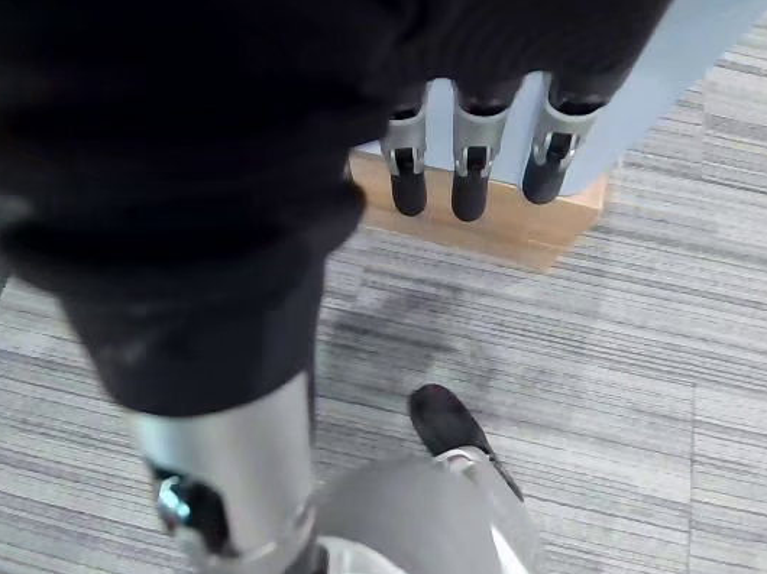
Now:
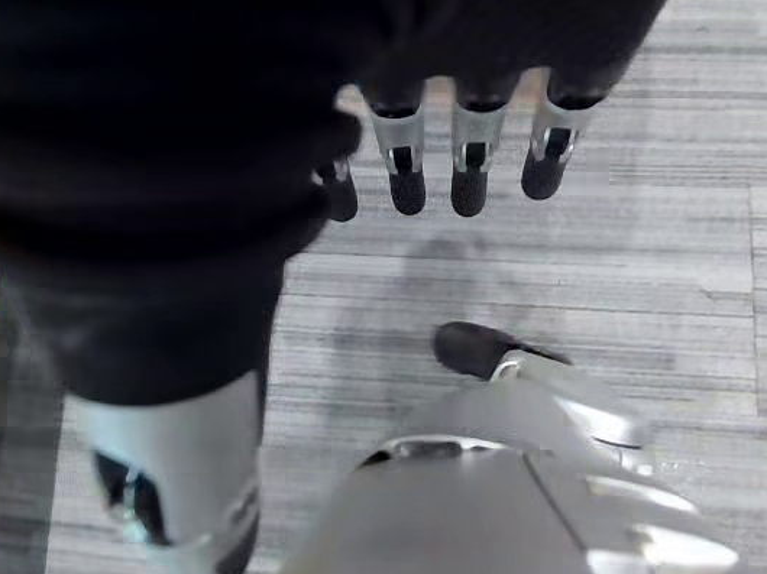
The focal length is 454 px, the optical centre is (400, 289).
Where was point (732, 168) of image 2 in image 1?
[679, 364]
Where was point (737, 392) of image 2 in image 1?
out of view
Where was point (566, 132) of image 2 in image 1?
on the gripper
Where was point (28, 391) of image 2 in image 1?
out of view
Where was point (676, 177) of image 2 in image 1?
[623, 363]
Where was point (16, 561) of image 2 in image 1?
out of view
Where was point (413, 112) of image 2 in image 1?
on the gripper
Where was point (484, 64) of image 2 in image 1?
on the gripper
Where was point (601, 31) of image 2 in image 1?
on the gripper
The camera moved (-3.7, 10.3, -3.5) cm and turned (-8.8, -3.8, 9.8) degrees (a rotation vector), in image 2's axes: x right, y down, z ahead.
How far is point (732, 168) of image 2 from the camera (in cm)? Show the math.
In image 1: (679, 364)
Lens distortion: small
Without the rotation = (679, 364) rotated by (8.8, 3.8, -9.8) degrees = (724, 243)
Disparity in y = 243 - 168 = 75 px
Pixels from centre = 243 - 289 = -46 px
Depth = (focal length * move down - pixels from centre * move ahead) / disparity = (454 * 10.3 - (-46) * (-3.5)) / 75 = (4676.2 - 161) / 75 = 4515.2 / 75 = 60.2 cm
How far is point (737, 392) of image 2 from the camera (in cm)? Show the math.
In image 1: out of view, so can't triangulate
Depth by eye ≈ 57.3 cm
